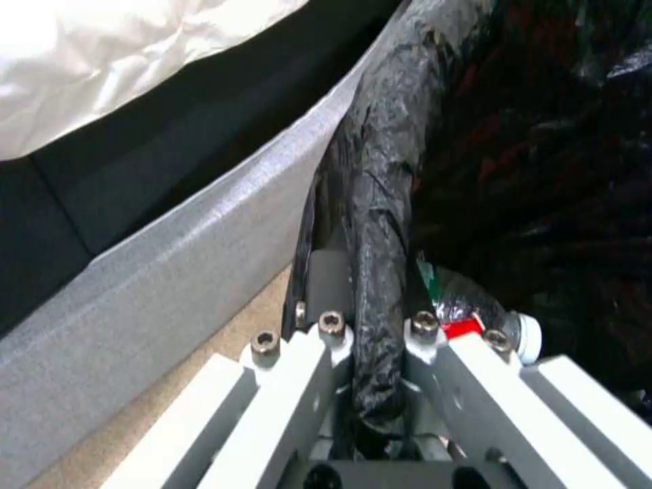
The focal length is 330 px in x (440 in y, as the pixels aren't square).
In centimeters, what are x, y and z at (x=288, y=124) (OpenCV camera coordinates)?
(-5.7, -13.8, 51.2)

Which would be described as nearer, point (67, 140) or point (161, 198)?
point (67, 140)

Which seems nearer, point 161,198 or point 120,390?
point 161,198

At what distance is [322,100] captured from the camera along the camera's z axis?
22.17 inches

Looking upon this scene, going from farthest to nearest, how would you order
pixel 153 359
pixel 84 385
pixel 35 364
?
pixel 153 359 → pixel 84 385 → pixel 35 364

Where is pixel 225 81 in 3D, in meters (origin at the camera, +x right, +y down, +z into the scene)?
(-0.121, -0.147, 0.399)

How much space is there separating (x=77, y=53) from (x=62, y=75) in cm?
1.6

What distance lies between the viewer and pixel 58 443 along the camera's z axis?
1.385ft

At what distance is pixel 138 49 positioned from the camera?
0.928 ft

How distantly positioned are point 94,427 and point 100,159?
11.63 inches

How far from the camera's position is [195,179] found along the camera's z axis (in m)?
0.421

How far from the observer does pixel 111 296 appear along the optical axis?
1.232 feet

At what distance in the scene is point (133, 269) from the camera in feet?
1.268

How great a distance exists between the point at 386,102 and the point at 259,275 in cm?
45.2

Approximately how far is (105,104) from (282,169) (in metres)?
0.247

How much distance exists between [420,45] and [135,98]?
0.303 meters

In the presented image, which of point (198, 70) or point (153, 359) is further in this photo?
point (153, 359)

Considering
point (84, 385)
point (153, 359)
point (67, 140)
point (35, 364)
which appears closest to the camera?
point (67, 140)

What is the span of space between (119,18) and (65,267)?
0.210 meters

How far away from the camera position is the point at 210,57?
36.9 cm

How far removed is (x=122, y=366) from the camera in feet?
1.422

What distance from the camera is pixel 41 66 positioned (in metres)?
0.226

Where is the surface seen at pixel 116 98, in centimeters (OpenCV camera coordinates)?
(-18.2, -9.5, 28.6)
